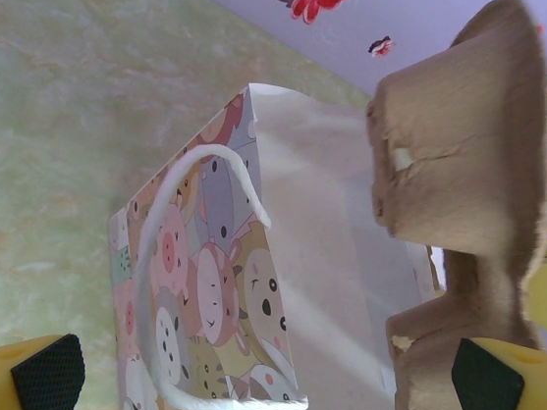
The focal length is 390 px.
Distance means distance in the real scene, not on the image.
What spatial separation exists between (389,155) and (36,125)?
1.220ft

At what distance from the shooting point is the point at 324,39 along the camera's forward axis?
2.140 ft

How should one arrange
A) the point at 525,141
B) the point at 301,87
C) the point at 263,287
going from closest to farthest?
the point at 525,141 < the point at 263,287 < the point at 301,87

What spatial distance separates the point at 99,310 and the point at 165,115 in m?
0.240

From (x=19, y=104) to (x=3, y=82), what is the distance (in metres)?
0.025

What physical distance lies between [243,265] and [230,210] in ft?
0.090

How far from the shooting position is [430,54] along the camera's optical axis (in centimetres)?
67.8

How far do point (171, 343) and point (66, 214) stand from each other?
19.9cm

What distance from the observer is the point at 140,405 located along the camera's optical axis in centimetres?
31.0

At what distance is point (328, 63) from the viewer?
2.303 ft

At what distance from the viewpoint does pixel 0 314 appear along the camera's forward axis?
1.025ft

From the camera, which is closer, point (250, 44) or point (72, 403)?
point (72, 403)

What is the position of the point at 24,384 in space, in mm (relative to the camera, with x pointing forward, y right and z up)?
(71, -48, -34)

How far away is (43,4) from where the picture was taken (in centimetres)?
41.4

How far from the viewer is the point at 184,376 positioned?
9.15 inches

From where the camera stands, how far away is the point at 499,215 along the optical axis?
118 millimetres

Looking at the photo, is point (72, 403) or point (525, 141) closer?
point (72, 403)

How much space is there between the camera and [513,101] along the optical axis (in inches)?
4.54

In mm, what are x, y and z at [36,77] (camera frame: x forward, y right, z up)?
(388, -243, 131)

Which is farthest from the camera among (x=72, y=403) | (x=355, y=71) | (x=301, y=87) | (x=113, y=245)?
(x=355, y=71)

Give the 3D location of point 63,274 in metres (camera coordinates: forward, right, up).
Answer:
(0.351, -0.196, -0.064)

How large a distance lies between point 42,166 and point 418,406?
0.373 meters

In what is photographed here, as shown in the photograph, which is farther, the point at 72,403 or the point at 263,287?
the point at 263,287
